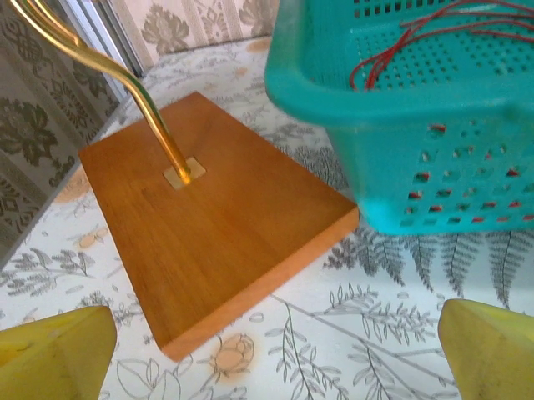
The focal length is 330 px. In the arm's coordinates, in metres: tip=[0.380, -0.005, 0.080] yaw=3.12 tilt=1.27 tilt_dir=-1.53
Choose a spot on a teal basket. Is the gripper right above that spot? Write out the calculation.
Teal basket: pixel (421, 179)
Where the gripper would land: (304, 387)
Error right in the picture: about 0.059 m
Error up in the picture: about 0.054 m
Picture right, in the arm's axes = (cos(yaw), sin(yaw)) = (cos(3.12), sin(3.12)) = (-1.000, 0.022)
Picture up, in the arm's axes = (-sin(yaw), cos(yaw)) = (-0.022, -1.000)
Move = error right * picture right + error up * picture up = 0.059 * (-1.000, 0.022) + 0.054 * (-0.022, -1.000) = (-0.060, -0.053) m
Goal = tip + move = (0.380, -0.005) + (-0.060, -0.053) = (0.320, -0.058) m
Length of the move = sqrt((-0.060)^2 + (-0.053)^2) = 0.080 m
Lined up (within 0.02 m)? 0.080 >= 0.02, so no
